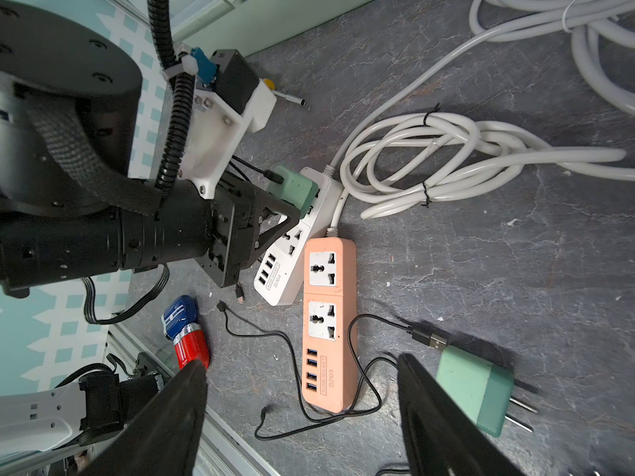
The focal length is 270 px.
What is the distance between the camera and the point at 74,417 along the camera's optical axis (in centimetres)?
34.3

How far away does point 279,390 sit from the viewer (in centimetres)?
33.8

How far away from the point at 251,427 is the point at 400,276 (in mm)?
275

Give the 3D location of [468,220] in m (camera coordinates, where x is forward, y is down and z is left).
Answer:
(0.246, -0.015, -0.133)

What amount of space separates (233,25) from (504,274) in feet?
1.467

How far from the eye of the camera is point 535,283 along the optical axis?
8.57 inches

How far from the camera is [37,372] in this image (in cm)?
56.5

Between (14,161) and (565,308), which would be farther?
(565,308)

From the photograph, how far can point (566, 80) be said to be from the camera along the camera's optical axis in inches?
8.61

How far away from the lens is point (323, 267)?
29.2cm

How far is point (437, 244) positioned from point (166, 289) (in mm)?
510

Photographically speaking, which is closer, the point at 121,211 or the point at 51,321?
the point at 121,211

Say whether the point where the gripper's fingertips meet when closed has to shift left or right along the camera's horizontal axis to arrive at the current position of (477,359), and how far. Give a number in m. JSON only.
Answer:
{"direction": "right", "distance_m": 0.128}

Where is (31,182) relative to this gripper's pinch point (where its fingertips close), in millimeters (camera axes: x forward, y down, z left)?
(7, -70, 115)

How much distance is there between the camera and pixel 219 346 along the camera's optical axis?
16.17 inches

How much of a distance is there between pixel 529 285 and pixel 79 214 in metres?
0.301

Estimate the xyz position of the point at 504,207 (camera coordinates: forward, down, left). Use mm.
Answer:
(233, -24, -154)

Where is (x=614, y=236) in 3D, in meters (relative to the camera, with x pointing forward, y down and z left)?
(0.198, -0.001, -0.202)

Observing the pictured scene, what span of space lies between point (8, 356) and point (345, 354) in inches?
29.35

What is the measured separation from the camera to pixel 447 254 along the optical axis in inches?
9.95

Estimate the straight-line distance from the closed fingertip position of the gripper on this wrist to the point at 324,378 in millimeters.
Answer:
194

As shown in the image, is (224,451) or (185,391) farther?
(224,451)

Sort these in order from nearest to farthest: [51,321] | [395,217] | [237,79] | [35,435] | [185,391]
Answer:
[185,391] < [237,79] < [395,217] < [35,435] < [51,321]

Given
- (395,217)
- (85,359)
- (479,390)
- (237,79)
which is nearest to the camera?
(237,79)

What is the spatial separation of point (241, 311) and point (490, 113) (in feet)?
1.204

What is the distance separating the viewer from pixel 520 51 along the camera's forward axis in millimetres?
238

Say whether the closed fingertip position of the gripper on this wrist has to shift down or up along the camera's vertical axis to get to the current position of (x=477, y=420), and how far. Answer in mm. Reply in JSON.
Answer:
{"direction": "down", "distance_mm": 76}
